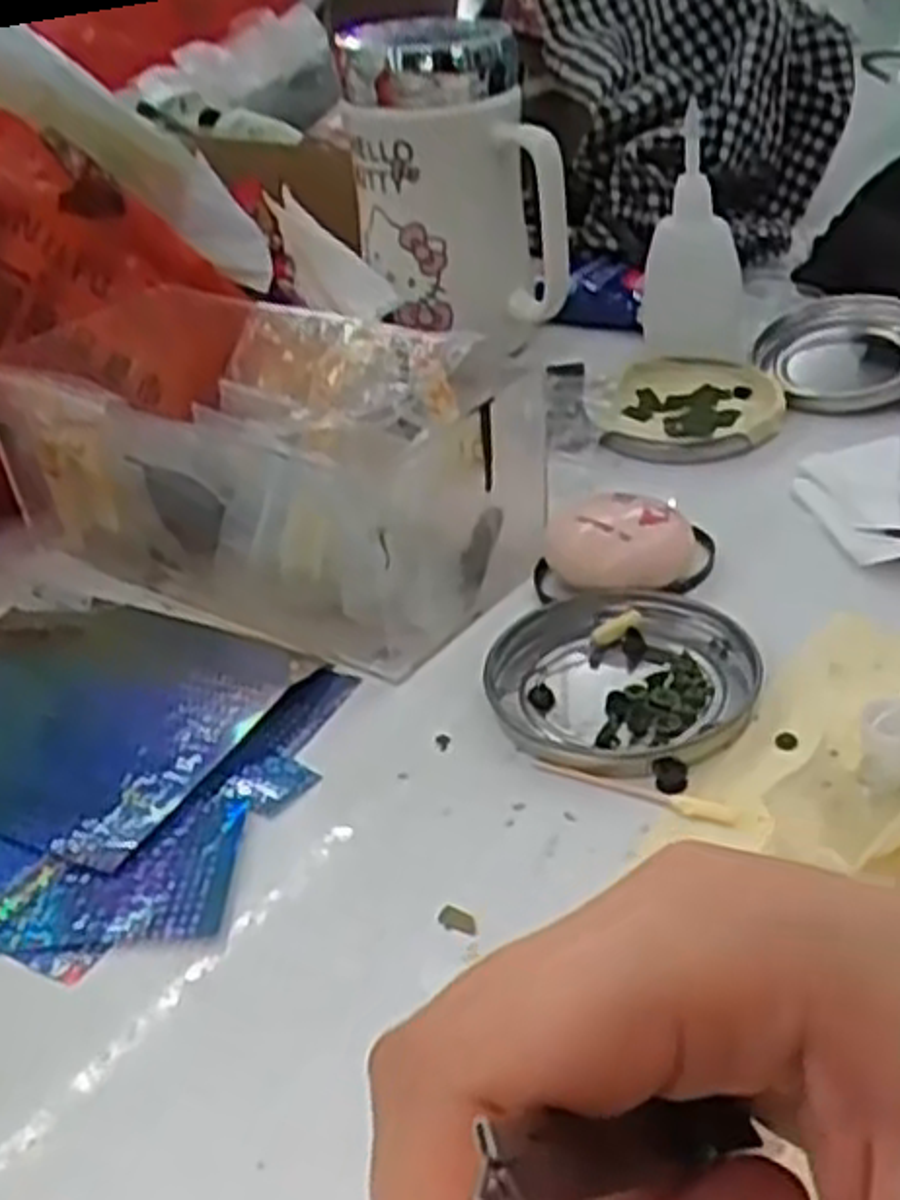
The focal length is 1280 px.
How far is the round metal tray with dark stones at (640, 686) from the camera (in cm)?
37.7
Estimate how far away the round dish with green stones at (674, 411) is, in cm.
52.7
